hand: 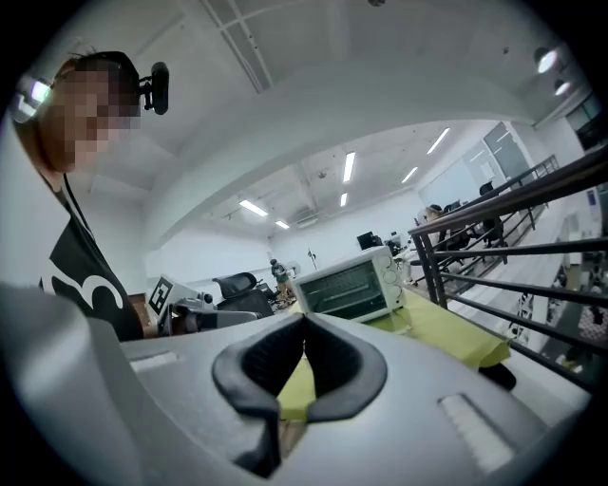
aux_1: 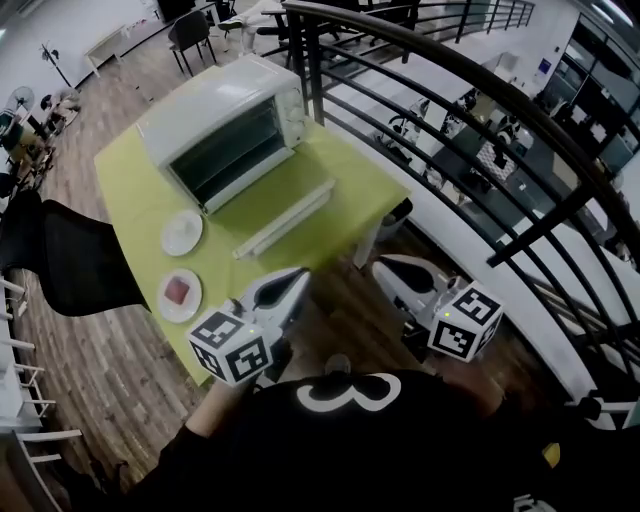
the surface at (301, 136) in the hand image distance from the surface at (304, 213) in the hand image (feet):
13.7
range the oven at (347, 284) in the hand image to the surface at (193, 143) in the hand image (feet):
8.7
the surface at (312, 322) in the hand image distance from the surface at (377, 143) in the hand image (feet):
14.7
